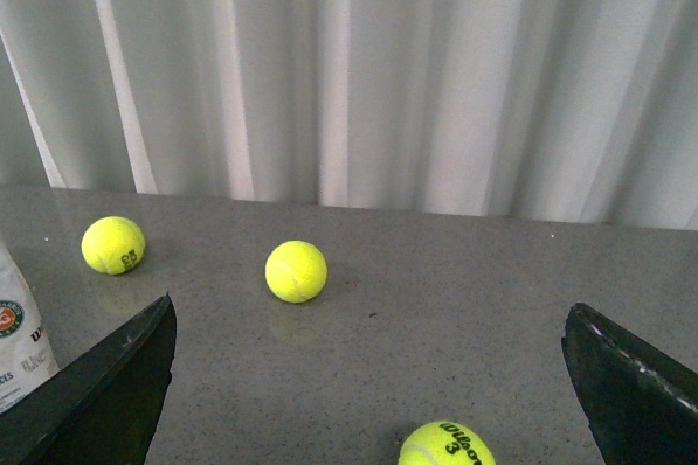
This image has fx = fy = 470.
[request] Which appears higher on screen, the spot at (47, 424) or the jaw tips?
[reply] the jaw tips
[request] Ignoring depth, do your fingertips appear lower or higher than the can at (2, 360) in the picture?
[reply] higher
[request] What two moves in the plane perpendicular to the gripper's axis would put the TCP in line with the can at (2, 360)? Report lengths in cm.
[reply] left 22.1, down 17.0
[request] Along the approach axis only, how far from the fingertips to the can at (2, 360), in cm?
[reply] 13.8
